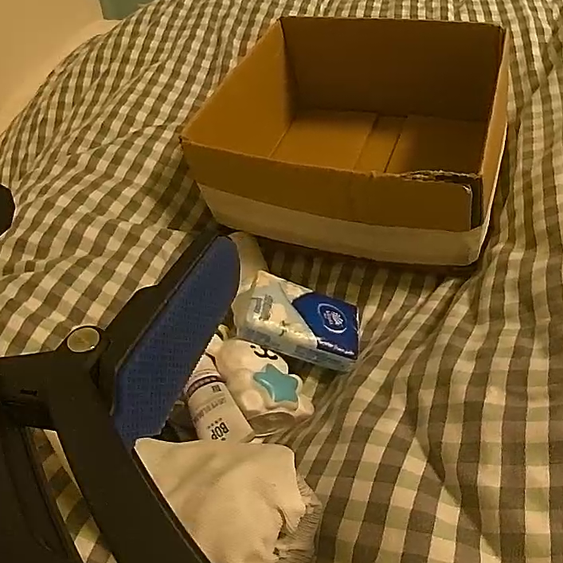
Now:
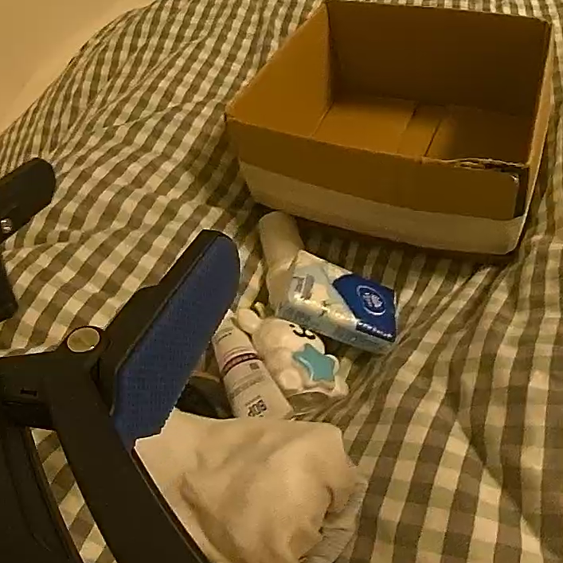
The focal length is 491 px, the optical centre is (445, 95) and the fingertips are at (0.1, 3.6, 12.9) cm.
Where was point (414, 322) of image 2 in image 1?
[377, 338]
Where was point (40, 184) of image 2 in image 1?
out of view
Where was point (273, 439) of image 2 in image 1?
[223, 463]
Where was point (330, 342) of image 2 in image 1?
[293, 362]
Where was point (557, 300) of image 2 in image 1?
[516, 311]
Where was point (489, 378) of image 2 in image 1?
[446, 394]
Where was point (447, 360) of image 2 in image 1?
[405, 376]
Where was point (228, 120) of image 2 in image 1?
[184, 143]
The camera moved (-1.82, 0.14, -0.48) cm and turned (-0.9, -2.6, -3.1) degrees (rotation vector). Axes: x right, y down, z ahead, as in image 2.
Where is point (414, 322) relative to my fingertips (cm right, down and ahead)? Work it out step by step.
In image 1: (377, 338)
Lens distortion: too large to triangulate
Depth ≈ 30.1 cm
Right of the camera ≈ -2.1 cm
Down from the camera ≈ 15.1 cm
Offset = (right, down, depth) - fingertips = (-2.1, 15.1, 30.1) - (0.1, 3.6, 12.9) = (-2.2, 11.5, 17.2) cm
Is that point where the fingertips would close? no
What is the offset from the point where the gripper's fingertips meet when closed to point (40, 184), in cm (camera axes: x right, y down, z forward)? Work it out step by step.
In image 1: out of view, so can't triangulate
Depth ≈ 13.3 cm
Right of the camera ≈ -15.0 cm
Down from the camera ≈ 3.3 cm
Offset = (right, down, depth) - fingertips = (-15.0, 3.3, 13.3) - (0.1, 3.6, 12.9) = (-15.1, -0.3, 0.4) cm
Is that point where the fingertips would close? no
